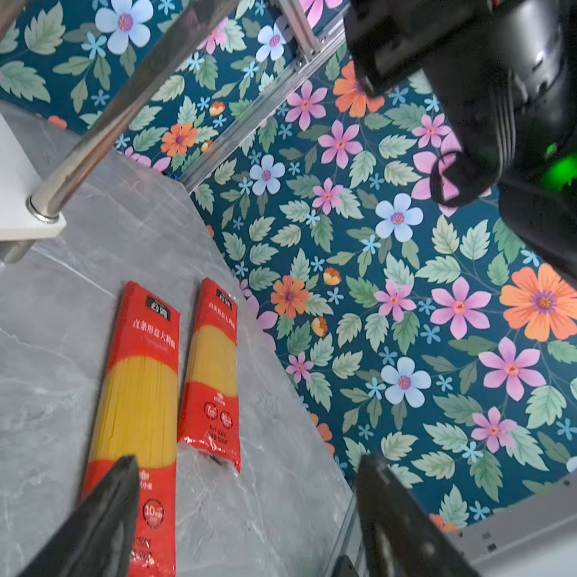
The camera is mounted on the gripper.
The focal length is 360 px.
If every pixel's x were replaced by width minus x, which side would the long red spaghetti pack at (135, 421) land on, left or right?
Options: left | right
Answer: right
Which vertical rule-of-thirds line is the long red spaghetti pack farther from: right or left?
Options: left | right
Answer: right
